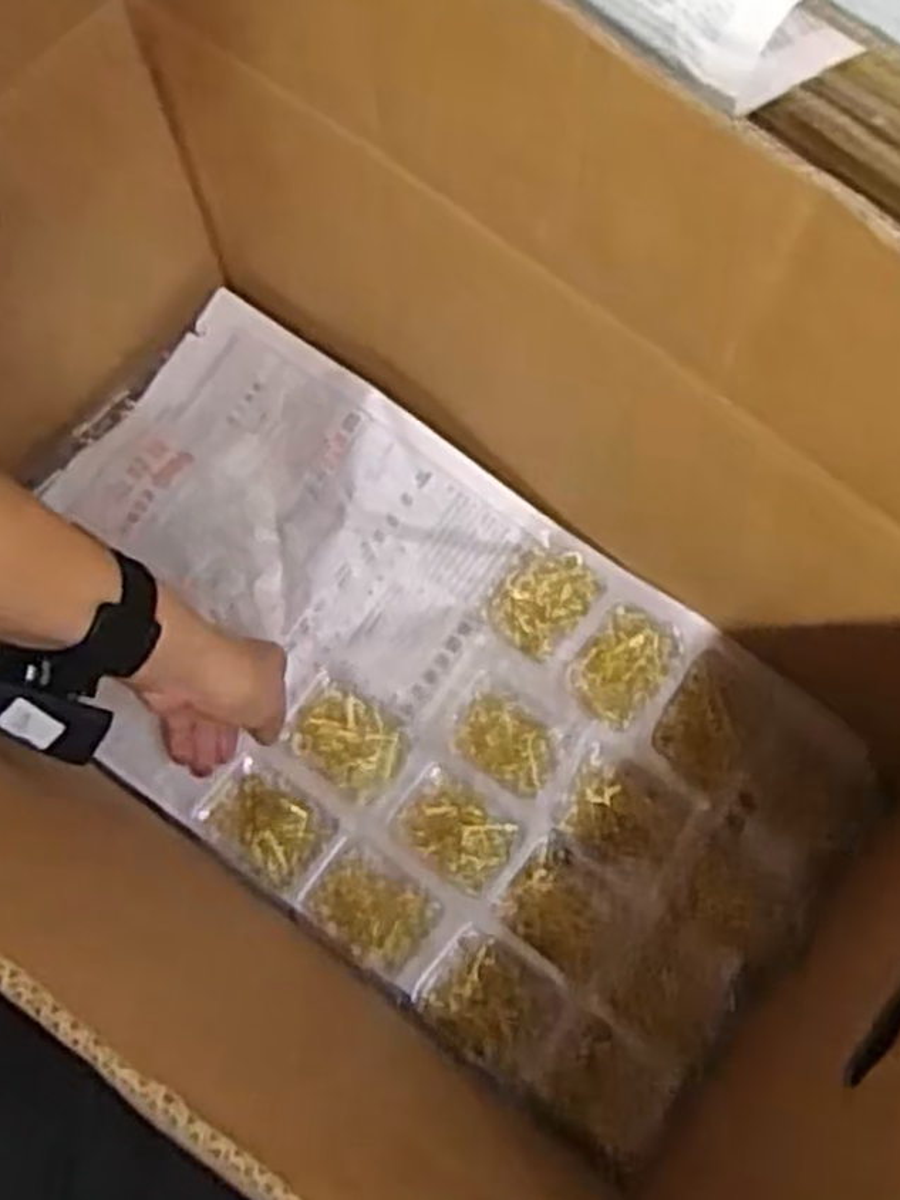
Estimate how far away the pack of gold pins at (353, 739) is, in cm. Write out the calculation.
Opposite edges: (300, 703), (395, 776)
Real size ~ 7.6 cm
Apparent size = sqrt((395 - 300)**2 + (776 - 703)**2) = 120 px
Focal length ~ 1140 px
Depth = focal length * real size / apparent size = 1140 * 7.6 / 120 = 72.2 cm
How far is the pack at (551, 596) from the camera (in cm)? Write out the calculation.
Opposite edges: (578, 555), (505, 640)
Real size ~ 7.4 cm
Apparent size = sqrt((578 - 505)**2 + (640 - 555)**2) = 112 px
Depth = focal length * real size / apparent size = 1140 * 7.4 / 112 = 75.3 cm
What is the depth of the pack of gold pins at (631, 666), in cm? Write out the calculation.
Opposite edges: (658, 620), (585, 712)
Real size ~ 7.6 cm
Apparent size = sqrt((658 - 585)**2 + (712 - 620)**2) = 117 px
Depth = focal length * real size / apparent size = 1140 * 7.6 / 117 = 74.1 cm
